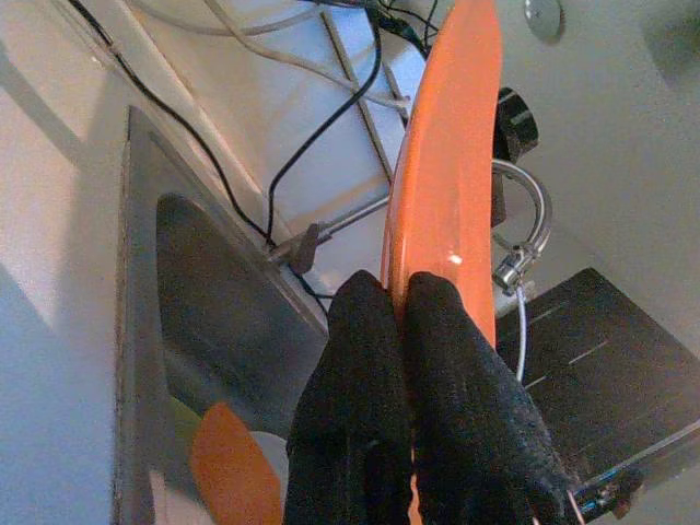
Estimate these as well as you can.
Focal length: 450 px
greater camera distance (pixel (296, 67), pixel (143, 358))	pixel (296, 67)
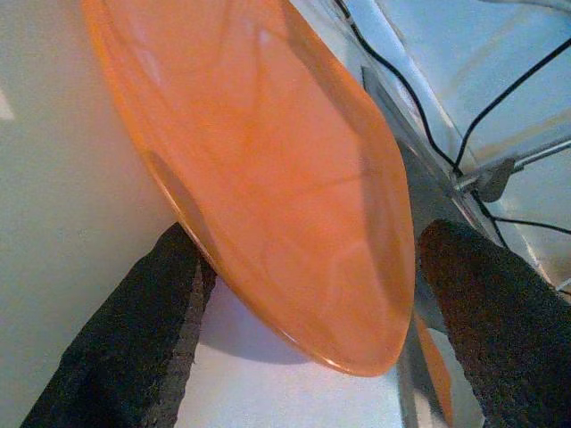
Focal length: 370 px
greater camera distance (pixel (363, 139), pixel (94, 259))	pixel (363, 139)
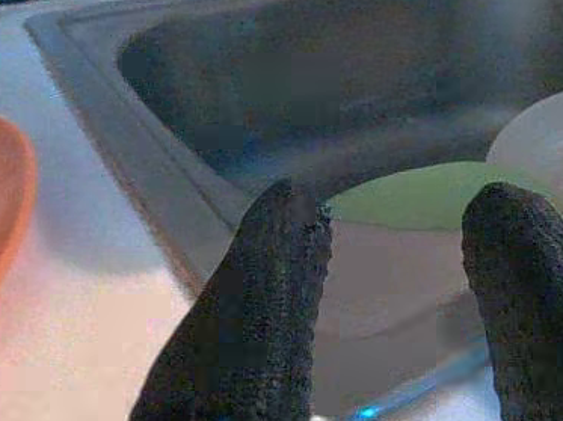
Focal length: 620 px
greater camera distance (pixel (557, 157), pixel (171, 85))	pixel (557, 157)
